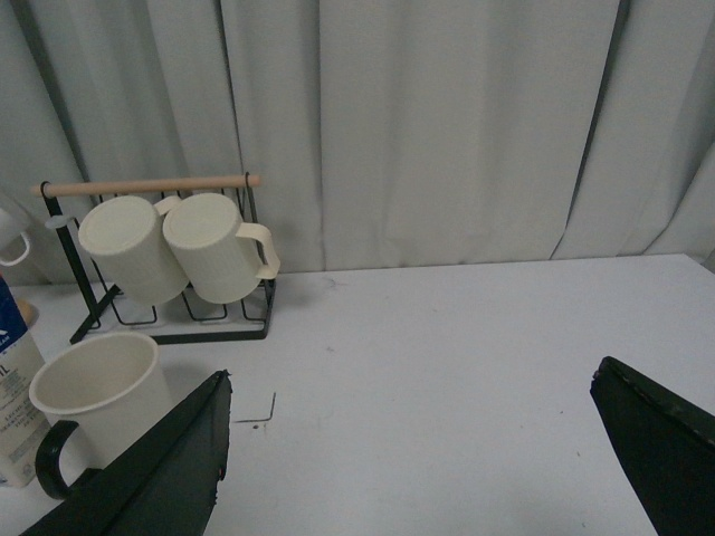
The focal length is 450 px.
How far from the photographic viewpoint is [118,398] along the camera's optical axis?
33.0 centimetres

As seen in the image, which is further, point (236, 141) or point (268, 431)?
point (236, 141)

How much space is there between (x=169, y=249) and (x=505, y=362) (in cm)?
37.4

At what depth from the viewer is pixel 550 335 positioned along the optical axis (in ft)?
1.69

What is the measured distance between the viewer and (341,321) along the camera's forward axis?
1.802 ft

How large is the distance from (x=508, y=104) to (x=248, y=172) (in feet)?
1.01

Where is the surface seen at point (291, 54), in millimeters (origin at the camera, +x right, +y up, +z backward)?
(-71, 231, -466)

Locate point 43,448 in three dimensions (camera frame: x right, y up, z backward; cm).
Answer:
(-21.8, -12.1, -30.4)

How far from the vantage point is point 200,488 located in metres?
0.08

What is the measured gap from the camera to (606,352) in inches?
19.31

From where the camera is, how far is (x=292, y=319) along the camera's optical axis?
1.810 ft

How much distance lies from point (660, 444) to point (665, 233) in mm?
699

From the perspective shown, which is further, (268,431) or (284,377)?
(284,377)

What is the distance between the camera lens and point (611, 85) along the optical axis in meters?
0.51

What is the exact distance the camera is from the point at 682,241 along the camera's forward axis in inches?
25.89

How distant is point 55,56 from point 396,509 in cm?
55.9

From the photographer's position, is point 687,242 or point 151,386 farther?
point 687,242

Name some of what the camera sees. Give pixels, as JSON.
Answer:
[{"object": "cup", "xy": [98, 395]}]
